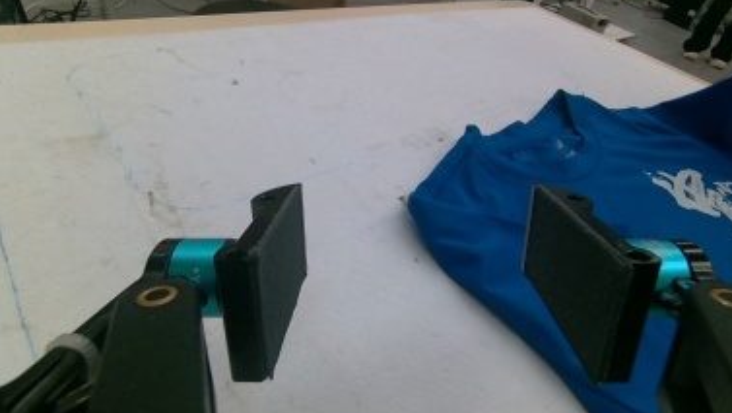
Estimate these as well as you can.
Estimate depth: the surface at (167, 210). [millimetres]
~202 mm
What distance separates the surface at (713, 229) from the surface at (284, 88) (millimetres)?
~306 mm
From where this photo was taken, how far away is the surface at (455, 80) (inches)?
~15 in
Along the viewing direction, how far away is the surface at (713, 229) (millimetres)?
~265 mm
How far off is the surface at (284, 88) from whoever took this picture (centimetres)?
~31 cm
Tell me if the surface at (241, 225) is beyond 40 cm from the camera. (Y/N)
N
